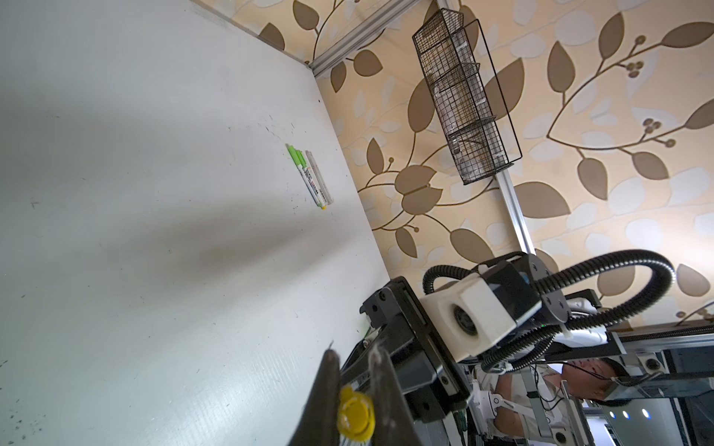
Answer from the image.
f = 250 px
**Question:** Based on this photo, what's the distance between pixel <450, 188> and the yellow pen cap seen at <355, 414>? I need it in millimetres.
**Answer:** ~767 mm

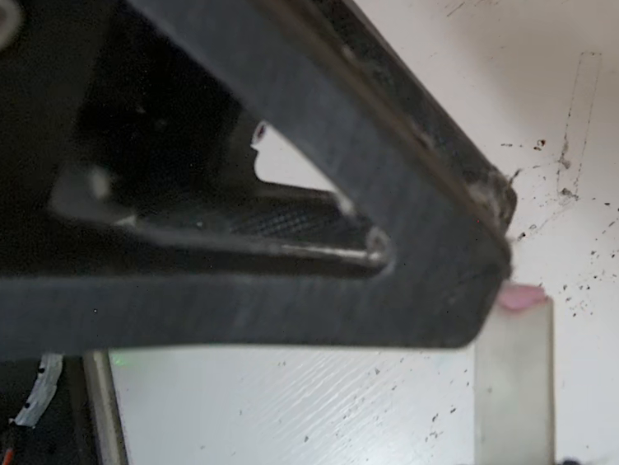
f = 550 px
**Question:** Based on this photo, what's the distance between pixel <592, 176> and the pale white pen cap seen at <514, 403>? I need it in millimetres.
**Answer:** ~204 mm

